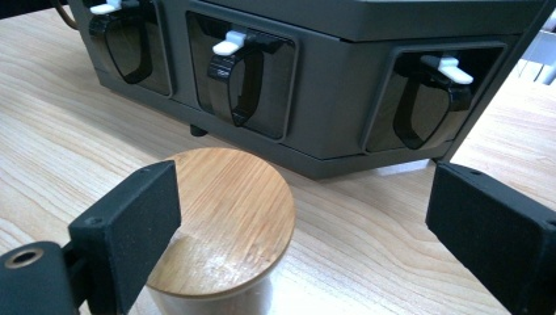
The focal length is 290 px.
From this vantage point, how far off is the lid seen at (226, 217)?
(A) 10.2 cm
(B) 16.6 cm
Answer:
A
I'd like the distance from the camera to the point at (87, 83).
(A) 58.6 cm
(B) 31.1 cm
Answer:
B
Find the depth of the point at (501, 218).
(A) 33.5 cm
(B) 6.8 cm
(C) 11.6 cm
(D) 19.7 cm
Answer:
B
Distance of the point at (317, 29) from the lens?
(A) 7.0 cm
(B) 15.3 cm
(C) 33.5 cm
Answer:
B
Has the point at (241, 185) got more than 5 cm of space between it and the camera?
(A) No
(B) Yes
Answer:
B
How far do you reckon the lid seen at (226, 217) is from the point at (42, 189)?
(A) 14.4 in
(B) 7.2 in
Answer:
B
